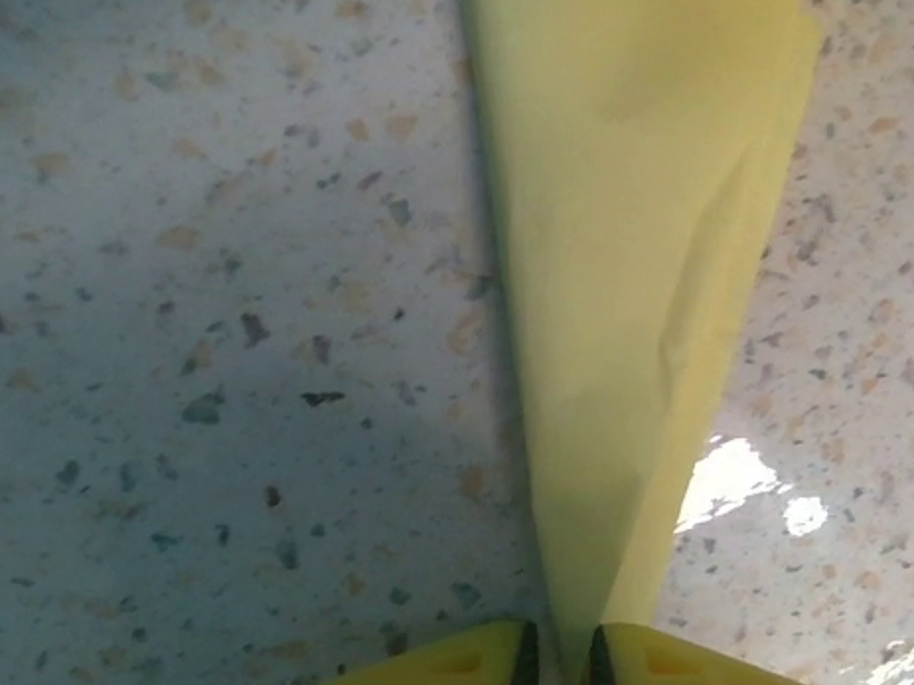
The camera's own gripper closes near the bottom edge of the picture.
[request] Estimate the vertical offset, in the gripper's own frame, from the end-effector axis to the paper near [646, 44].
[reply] Up: 6.7 centimetres.
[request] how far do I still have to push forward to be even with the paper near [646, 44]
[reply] 2.6 centimetres.
